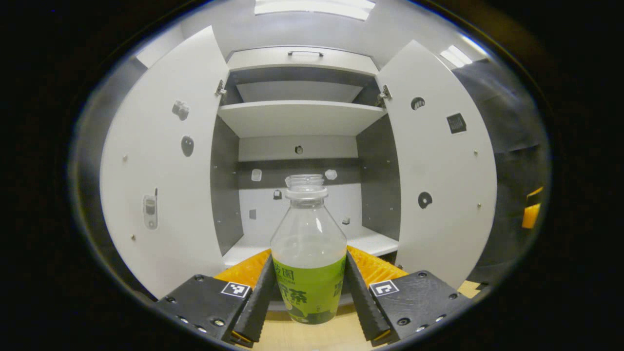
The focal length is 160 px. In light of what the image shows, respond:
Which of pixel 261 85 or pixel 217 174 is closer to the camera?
pixel 217 174

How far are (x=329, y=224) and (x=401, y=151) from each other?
13.21 inches

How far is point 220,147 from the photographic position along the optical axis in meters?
0.359

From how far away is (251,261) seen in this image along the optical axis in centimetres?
10.7

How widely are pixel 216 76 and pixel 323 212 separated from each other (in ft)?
1.277

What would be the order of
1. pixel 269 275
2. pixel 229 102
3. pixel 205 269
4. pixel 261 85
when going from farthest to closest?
pixel 261 85
pixel 229 102
pixel 205 269
pixel 269 275

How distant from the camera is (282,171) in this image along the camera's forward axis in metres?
0.565

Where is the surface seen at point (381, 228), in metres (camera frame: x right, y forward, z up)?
(0.231, 0.451, -0.187)

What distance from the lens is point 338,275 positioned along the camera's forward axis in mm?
93

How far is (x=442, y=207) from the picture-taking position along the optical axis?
0.213 meters

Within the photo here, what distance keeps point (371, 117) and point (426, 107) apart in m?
0.219

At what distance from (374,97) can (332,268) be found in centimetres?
52.7

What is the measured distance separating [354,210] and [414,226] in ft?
1.052

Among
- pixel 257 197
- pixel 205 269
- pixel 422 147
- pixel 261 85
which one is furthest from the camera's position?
pixel 257 197

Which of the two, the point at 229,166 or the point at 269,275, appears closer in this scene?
the point at 269,275

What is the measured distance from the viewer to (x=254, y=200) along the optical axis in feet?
1.762

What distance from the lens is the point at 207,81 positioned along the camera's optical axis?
8.05 inches

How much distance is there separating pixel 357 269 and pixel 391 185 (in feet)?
1.221

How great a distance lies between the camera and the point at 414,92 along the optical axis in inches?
9.56

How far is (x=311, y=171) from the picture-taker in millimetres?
584

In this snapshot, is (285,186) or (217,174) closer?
(217,174)

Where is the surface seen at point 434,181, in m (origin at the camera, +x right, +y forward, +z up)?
(0.243, 0.240, -0.008)

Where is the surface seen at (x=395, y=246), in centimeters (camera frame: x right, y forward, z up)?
(22.4, 33.5, -20.9)
